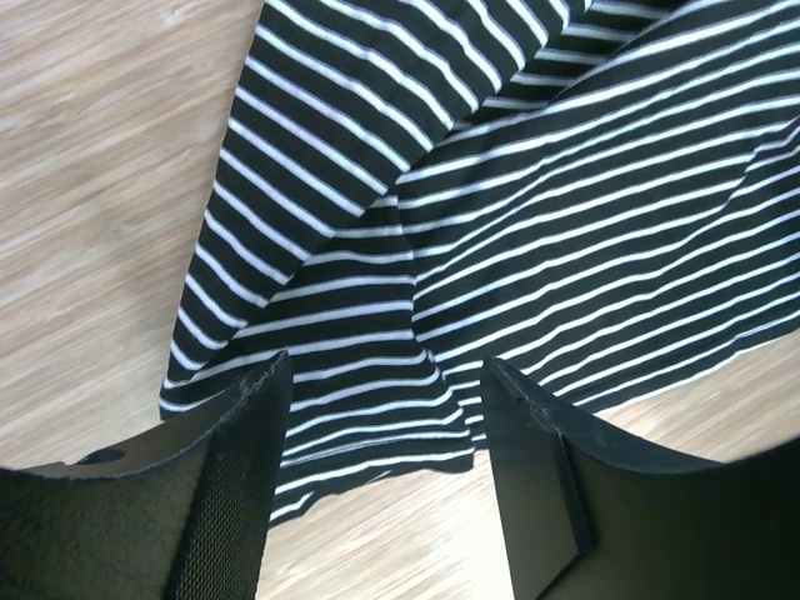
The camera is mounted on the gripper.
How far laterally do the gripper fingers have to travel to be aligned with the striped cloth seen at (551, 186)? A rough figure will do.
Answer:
right: 6 centimetres
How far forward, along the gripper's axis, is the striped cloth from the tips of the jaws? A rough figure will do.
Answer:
~7 centimetres
